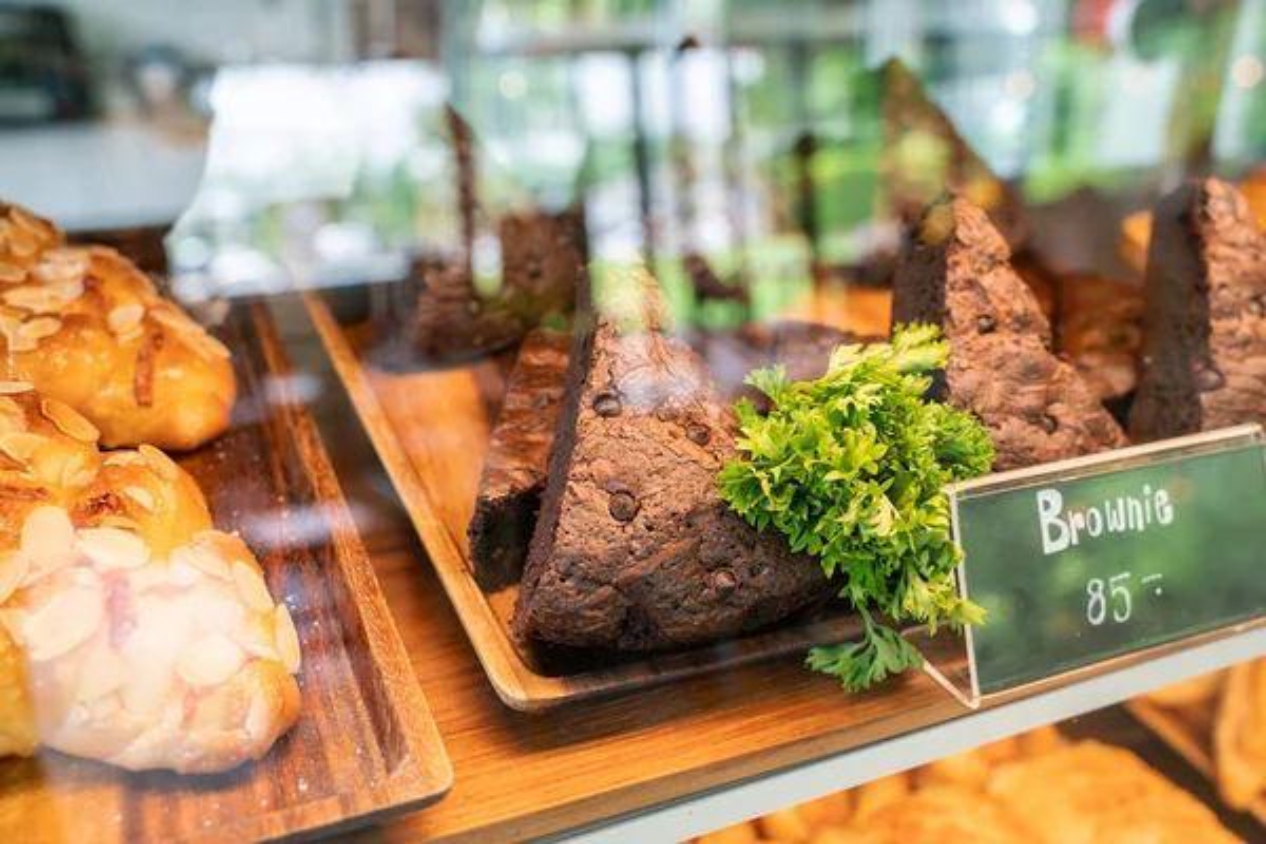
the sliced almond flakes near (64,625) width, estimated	0.5 in.
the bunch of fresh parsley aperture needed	2.7 in.
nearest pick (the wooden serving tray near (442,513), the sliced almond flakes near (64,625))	The sliced almond flakes.
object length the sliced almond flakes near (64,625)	0.8 in.
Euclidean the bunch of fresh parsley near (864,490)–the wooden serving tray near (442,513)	5.7 in.
